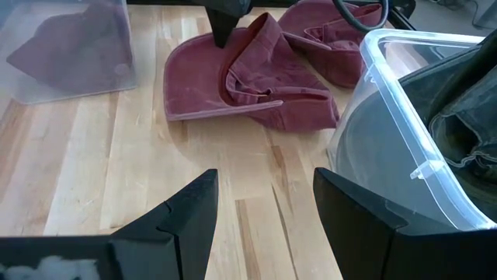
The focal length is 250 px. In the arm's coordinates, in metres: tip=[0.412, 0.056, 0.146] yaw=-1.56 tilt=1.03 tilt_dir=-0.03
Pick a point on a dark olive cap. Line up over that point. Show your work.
Dark olive cap: at (459, 101)
Spot straight below the gripper: (247, 266)
Gap right in the image ≈ 0.189 m
Gap up in the image ≈ 0.119 m
Image right, in the arm's axes = (cos(yaw), sin(yaw)) = (cos(-1.56), sin(-1.56)) = (0.011, -1.000)
Image up, in the arm's axes = (-sin(yaw), cos(yaw)) = (1.000, 0.011)
Move = gap right * image right + gap up * image up = 0.189 * (0.011, -1.000) + 0.119 * (1.000, 0.011) = (0.121, -0.188) m
Goal = tip + move = (0.412, 0.056) + (0.121, -0.188) = (0.533, -0.132) m
Length of the move = sqrt(0.121^2 + (-0.188)^2) = 0.224 m
Lined up before the move (within 0.02 m)? 0.224 >= 0.02, so no
